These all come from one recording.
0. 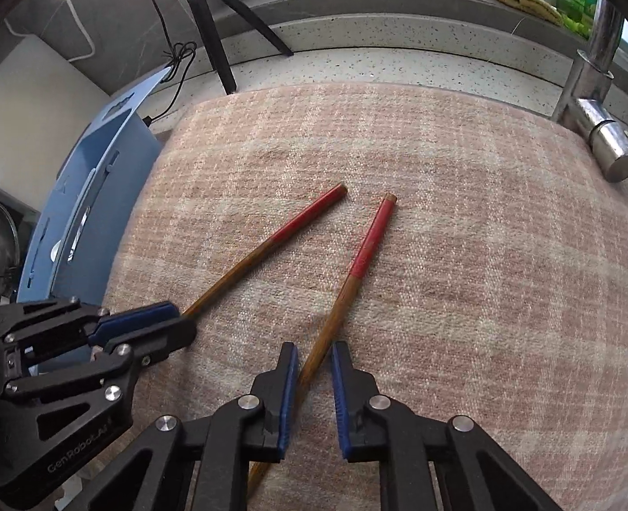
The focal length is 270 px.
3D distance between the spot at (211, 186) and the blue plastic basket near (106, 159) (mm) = 110
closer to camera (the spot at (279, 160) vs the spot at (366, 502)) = spot at (366, 502)
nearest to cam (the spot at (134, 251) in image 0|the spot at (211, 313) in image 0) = spot at (211, 313) in image 0
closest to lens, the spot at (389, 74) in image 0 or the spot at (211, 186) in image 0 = spot at (211, 186) in image 0
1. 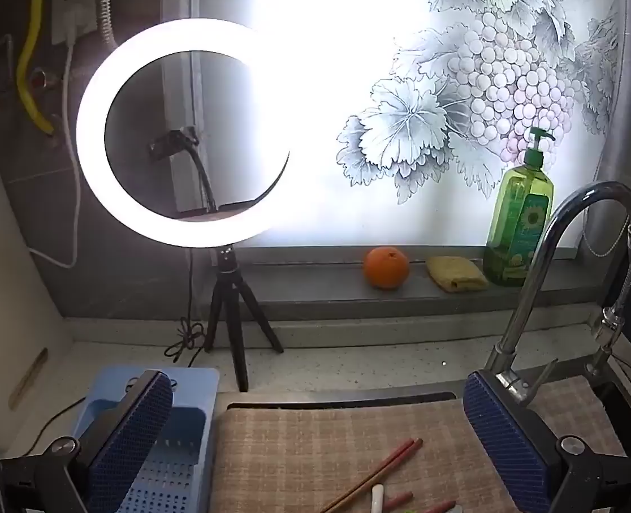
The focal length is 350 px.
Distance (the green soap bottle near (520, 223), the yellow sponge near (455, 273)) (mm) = 139
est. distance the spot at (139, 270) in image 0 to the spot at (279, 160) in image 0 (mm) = 126
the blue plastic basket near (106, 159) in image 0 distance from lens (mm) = 169
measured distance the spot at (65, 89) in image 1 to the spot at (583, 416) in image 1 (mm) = 806
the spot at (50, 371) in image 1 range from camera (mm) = 452
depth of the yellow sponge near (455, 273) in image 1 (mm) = 545
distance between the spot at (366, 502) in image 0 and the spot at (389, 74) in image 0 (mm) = 342
